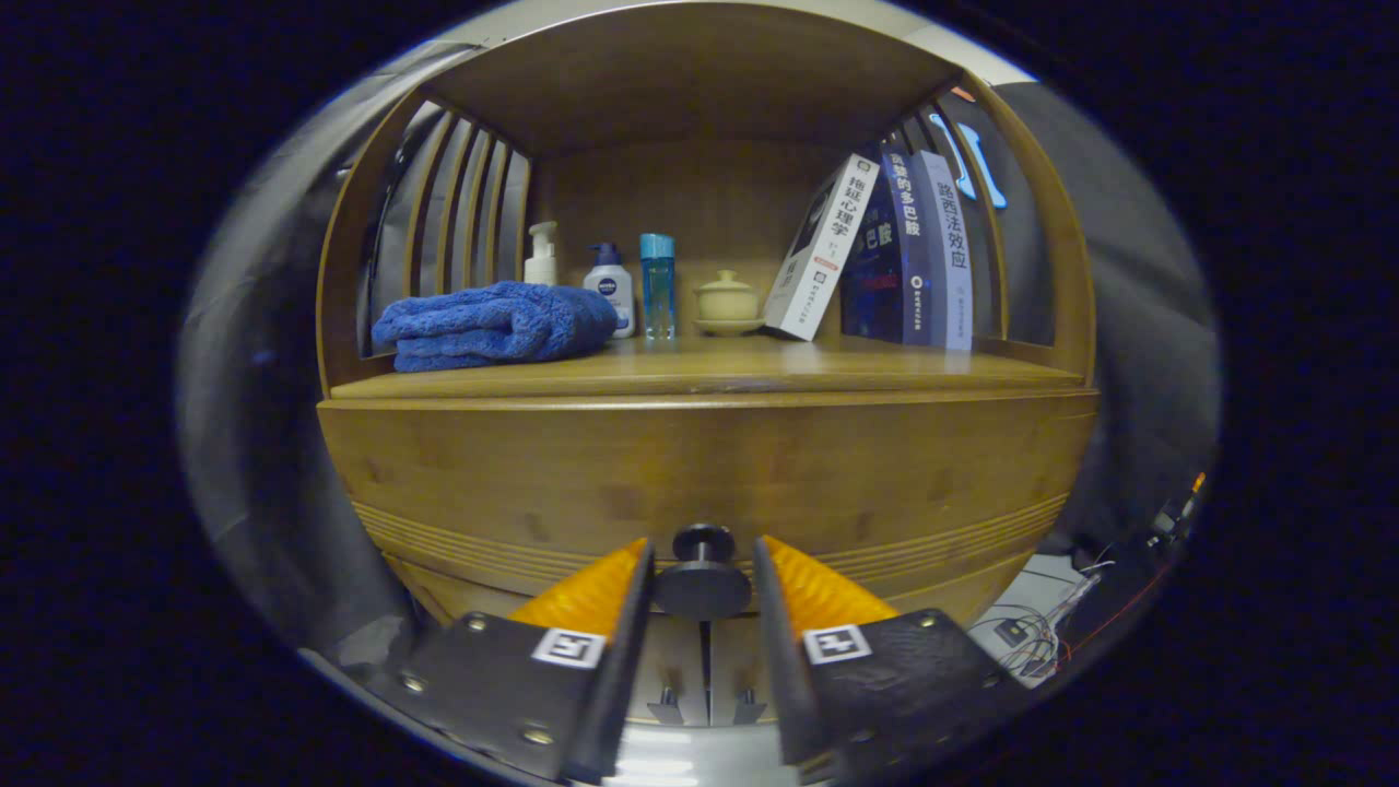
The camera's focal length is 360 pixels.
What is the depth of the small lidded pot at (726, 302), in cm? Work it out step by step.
Real span ≈ 6.8 cm
Edge pixels: (699, 305), (760, 299)
Apparent span = √((760 − 699)² + (305 − 299)²) = 61 px
Distance = focal length × real span ÷ apparent span = 360 × 6.8 ÷ 61 = 40.1 cm
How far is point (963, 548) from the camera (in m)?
0.15
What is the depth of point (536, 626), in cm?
6.4
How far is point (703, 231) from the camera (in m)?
0.44
